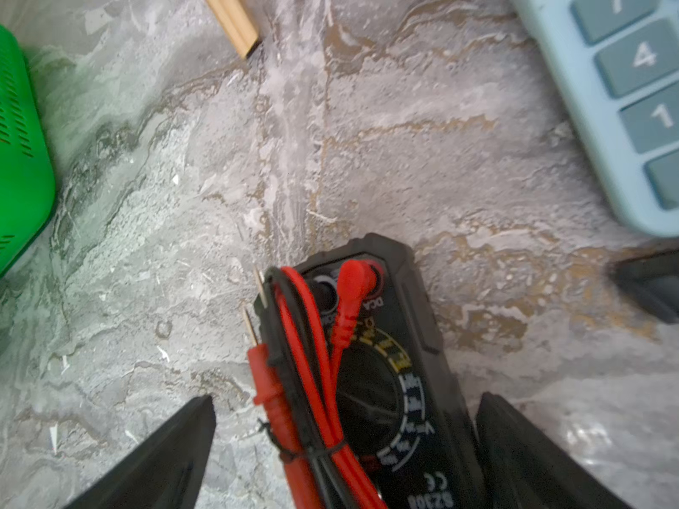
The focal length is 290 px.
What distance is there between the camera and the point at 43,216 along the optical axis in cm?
22.4

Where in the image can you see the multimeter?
[376,374]

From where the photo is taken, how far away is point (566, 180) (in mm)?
102

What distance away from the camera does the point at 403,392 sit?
0.087m

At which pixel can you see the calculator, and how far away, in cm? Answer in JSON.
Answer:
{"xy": [662, 111], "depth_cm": 8.2}

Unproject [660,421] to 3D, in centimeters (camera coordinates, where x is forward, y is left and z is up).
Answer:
(8.9, -10.3, -5.0)

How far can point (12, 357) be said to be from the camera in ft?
0.810

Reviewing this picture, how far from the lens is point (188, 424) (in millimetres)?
81

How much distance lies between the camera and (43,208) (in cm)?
22.1

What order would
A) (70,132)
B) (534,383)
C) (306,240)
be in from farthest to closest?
(70,132) → (306,240) → (534,383)

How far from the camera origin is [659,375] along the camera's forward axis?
89 mm

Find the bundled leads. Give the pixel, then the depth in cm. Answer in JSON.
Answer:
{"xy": [306, 353], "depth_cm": 8.9}

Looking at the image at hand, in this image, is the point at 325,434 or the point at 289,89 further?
the point at 289,89

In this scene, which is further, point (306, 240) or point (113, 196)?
point (113, 196)

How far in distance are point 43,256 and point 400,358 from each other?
0.300 meters

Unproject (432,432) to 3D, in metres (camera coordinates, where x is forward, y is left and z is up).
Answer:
(0.083, -0.027, -0.048)

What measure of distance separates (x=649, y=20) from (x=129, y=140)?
0.271 meters

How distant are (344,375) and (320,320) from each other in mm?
19

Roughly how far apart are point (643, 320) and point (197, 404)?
0.477 ft

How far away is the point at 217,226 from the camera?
6.60 inches
